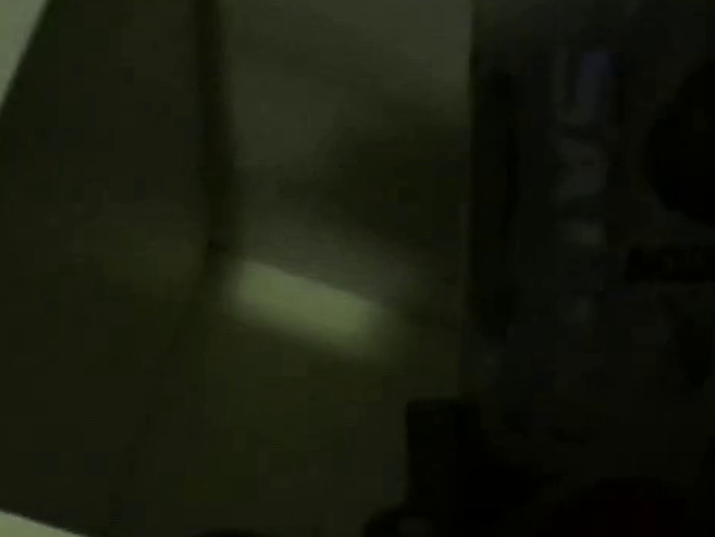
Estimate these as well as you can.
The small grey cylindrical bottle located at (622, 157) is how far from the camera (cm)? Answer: 14.7 centimeters
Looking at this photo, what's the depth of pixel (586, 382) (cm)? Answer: 15.2 centimeters
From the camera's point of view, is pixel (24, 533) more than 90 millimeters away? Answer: yes
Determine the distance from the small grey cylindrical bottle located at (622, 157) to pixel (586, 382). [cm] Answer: 3.0 centimeters
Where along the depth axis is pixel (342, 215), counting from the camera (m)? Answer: 0.510 meters
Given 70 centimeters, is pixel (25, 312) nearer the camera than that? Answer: yes
